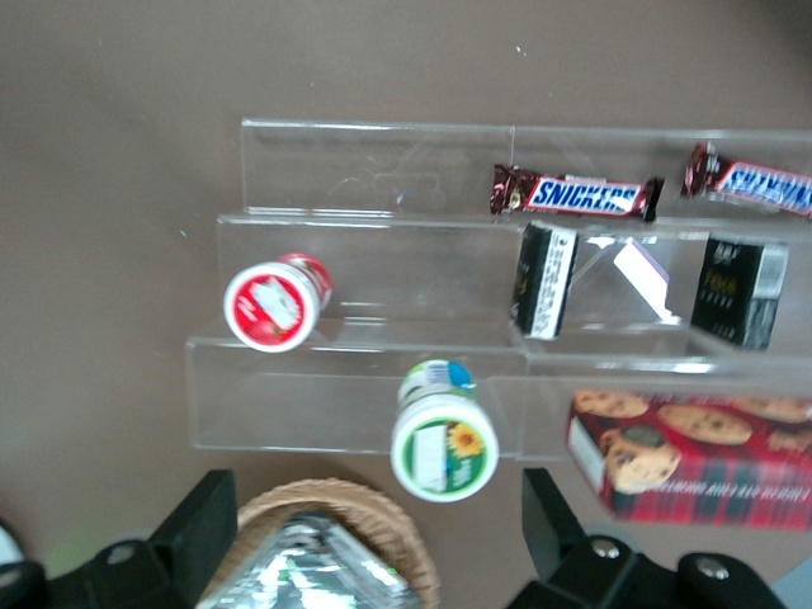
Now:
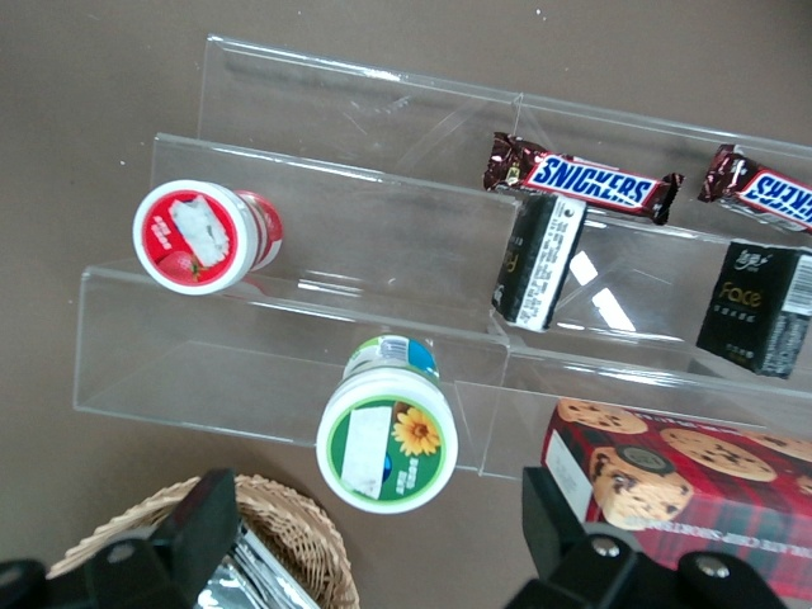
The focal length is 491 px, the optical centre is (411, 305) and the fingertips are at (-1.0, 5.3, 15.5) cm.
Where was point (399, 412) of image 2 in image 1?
[450, 428]
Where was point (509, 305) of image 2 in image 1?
[524, 321]
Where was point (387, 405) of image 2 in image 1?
[440, 424]
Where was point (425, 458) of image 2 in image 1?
[473, 458]
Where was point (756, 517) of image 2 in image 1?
[733, 471]
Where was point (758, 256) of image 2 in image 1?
[729, 251]
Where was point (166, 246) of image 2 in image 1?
[253, 319]
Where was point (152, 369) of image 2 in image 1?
[250, 409]
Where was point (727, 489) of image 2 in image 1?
[710, 452]
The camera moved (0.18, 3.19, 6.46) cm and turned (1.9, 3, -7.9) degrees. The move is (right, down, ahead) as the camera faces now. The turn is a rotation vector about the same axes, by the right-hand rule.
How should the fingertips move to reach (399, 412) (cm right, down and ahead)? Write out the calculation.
Same point in image 1: (450, 428)
Lens distortion: small
With the camera's turn undone = (450, 428) rotated by (-1.9, -3, 7.9) degrees = (406, 448)
Disparity in y = 448 − 412 = 36 px
Pixels from centre = 448 − 305 = 143 px
Depth = (focal length × move down − pixels from centre × move ahead) ÷ disparity = (491 × 3.19 − 143 × 6.46) ÷ 36 = (1566.29 − 923.78) ÷ 36 = 642.51 ÷ 36 = 17.8 cm
Right of the camera = (x − centre x) × depth ÷ focal length = (399 − 411) × 17.8 ÷ 491 = -0.4 cm
Down from the camera = (y − centre y) × depth ÷ focal length = (412 − 305) × 17.8 ÷ 491 = 3.9 cm
From the fingertips = (right, down, depth) − fingertips = (-0.4, 3.9, 17.8) − (-1.0, 5.3, 15.5) = (0.6, -1.4, 2.3) cm
If I closed now, would that point be between the fingertips? no
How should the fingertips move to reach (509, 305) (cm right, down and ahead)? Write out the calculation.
Same point in image 1: (524, 321)
Lens distortion: small
With the camera's turn undone = (524, 321) rotated by (-1.9, -3, 7.9) degrees = (493, 351)
Disparity in y = 351 − 305 = 46 px
Pixels from centre = 351 − 305 = 46 px
Depth = (focal length × move down − pixels from centre × move ahead) ÷ disparity = (491 × 3.19 − 46 × 6.46) ÷ 46 = (1566.29 − 297.16) ÷ 46 = 1269.13 ÷ 46 = 27.6 cm
Right of the camera = (x − centre x) × depth ÷ focal length = (509 − 411) × 27.6 ÷ 491 = 5.5 cm
Down from the camera = (y − centre y) × depth ÷ focal length = (305 − 305) × 27.6 ÷ 491 = 0.0 cm
From the fingertips = (right, down, depth) − fingertips = (5.5, 0.0, 27.6) − (-1.0, 5.3, 15.5) = (6.5, -5.3, 12.1) cm
If I closed now, would that point be between the fingertips? no
